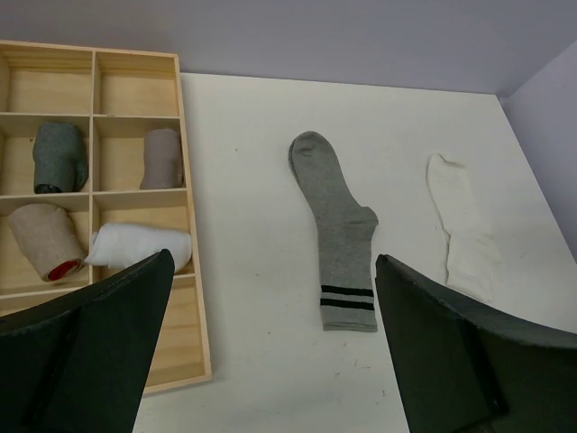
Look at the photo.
Prompt: Suppose a light puff of air blows the tightly grey sock seen at (345, 225) slightly toward the camera's left. Do the tightly grey sock seen at (345, 225) and the tight roll seen at (42, 229) end up further apart or closer together?
Response: closer together

Prompt: A guess about which side of the tightly grey sock seen at (345, 225) the tight roll seen at (42, 229) is on turned out incorrect. Which side was guessed, right or left?
Response: right

